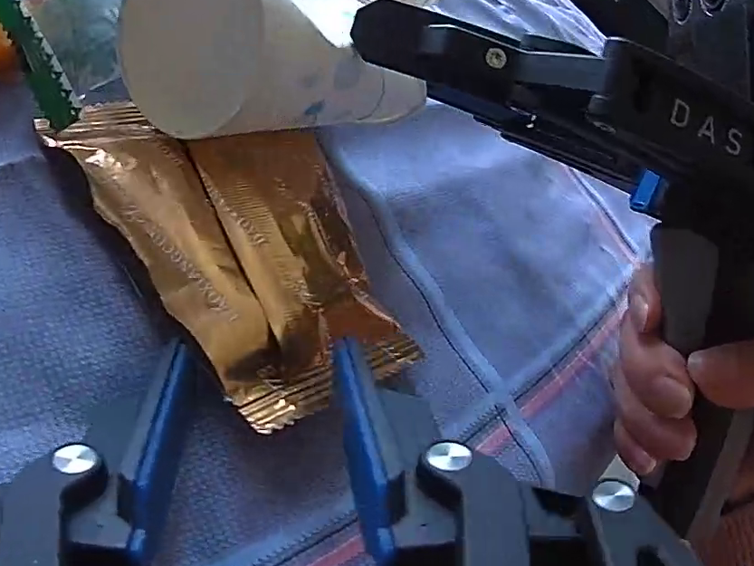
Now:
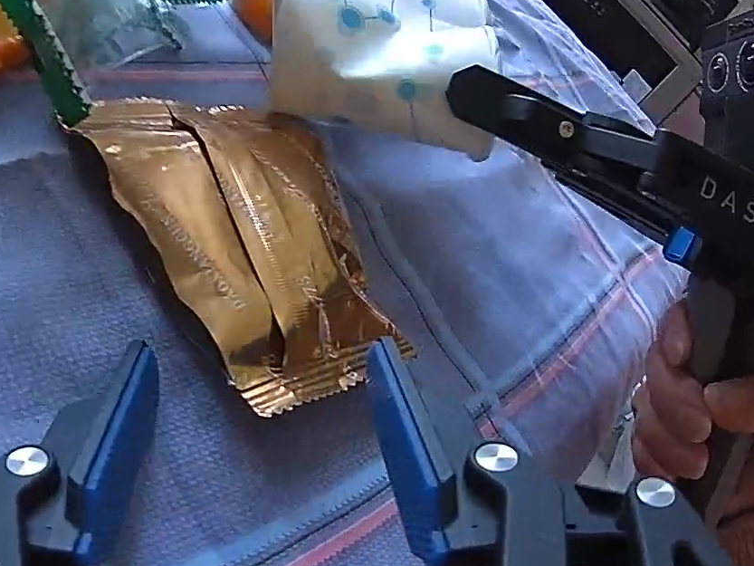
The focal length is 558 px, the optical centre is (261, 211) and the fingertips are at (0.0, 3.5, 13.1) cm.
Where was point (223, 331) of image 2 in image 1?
[216, 345]
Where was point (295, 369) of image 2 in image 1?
[295, 379]
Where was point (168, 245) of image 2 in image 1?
[155, 257]
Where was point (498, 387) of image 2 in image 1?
[512, 388]
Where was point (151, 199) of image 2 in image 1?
[135, 210]
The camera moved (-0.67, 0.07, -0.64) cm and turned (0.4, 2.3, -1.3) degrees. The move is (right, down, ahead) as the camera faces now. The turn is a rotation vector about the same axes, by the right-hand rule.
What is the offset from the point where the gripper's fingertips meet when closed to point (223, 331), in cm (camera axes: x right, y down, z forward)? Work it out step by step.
In image 1: (216, 345)
Lens distortion: small
Without the rotation = (216, 345) rotated by (-0.4, -2.3, 1.3) degrees = (190, 348)
Disparity in x = 190 - 223 = -33 px
Pixels from centre = 190 - 261 = -71 px
Depth = (focal length * move right - pixels from centre * move ahead) / disparity = (558 * (-0.67) - (-71) * (-0.64)) / (-33) = (-373.86 - 45.44) / (-33) = -419.3 / (-33) = 12.7 cm
Right of the camera = (x - centre x) * depth / focal length = (223 - 261) * 12.7 / 558 = -0.9 cm
Down from the camera = (y - centre y) * depth / focal length = (331 - 211) * 12.7 / 558 = 2.7 cm
Offset = (right, down, depth) - fingertips = (-0.9, 2.7, 12.7) - (0.0, 3.5, 13.1) = (-0.9, -0.8, -0.4) cm
Would closing now pinch that exact spot? yes
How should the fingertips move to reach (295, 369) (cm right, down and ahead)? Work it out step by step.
In image 1: (295, 379)
Lens distortion: small
Without the rotation = (295, 379) rotated by (-0.4, -2.3, 1.3) degrees = (269, 383)
Disparity in x = 269 - 295 = -26 px
Pixels from centre = 269 - 261 = 8 px
Depth = (focal length * move right - pixels from centre * move ahead) / disparity = (558 * (-0.67) - 8 * (-0.64)) / (-26) = (-373.86 - (-5.12)) / (-26) = -368.74 / (-26) = 14.2 cm
Right of the camera = (x - centre x) * depth / focal length = (295 - 261) * 14.2 / 558 = 0.9 cm
Down from the camera = (y - centre y) * depth / focal length = (369 - 211) * 14.2 / 558 = 4.0 cm
Offset = (right, down, depth) - fingertips = (0.9, 4.0, 14.2) - (0.0, 3.5, 13.1) = (0.9, 0.5, 1.1) cm
Would closing now pinch that exact spot? maybe
